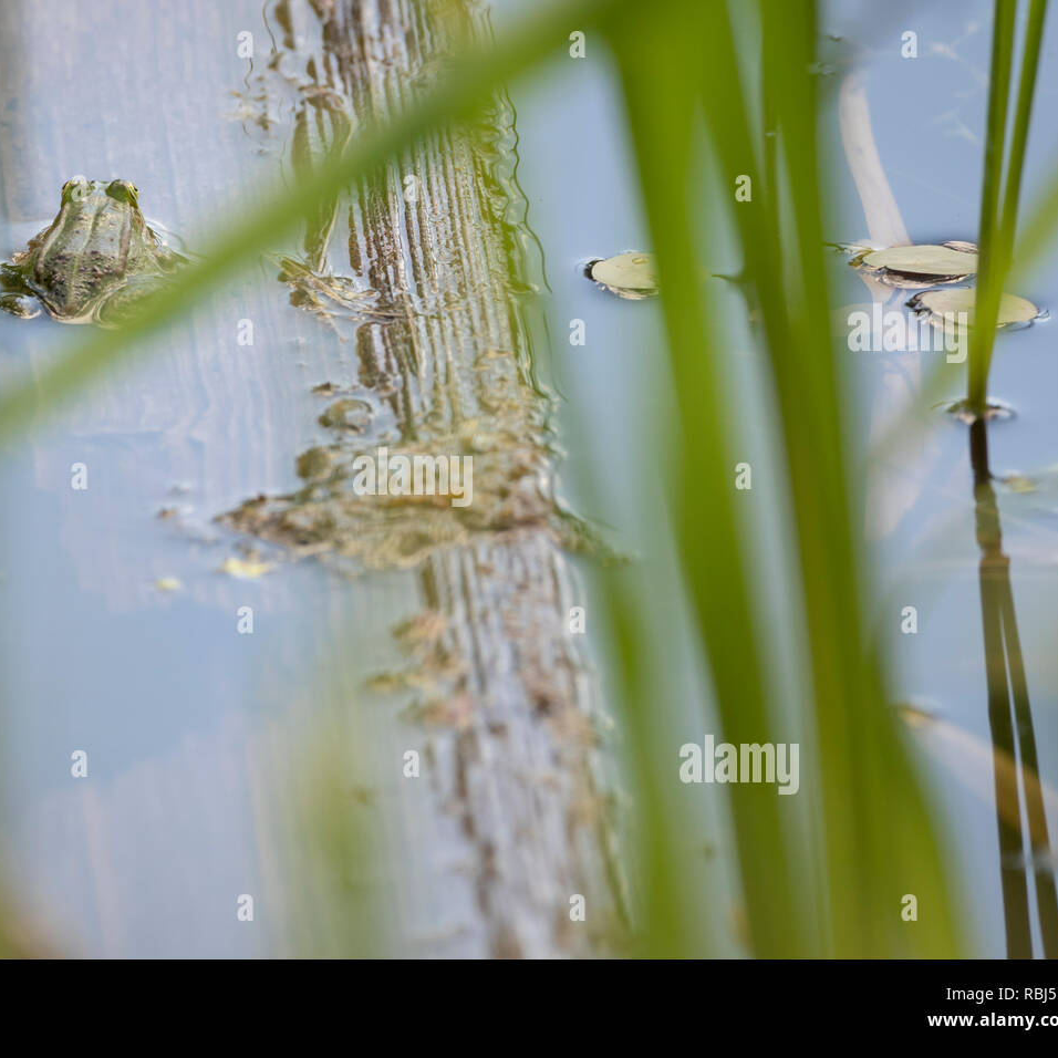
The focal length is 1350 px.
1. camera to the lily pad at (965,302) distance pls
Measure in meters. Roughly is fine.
0.57
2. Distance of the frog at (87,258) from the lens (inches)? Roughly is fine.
22
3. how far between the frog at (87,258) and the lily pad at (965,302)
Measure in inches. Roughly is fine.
15
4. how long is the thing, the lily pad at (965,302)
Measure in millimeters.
57
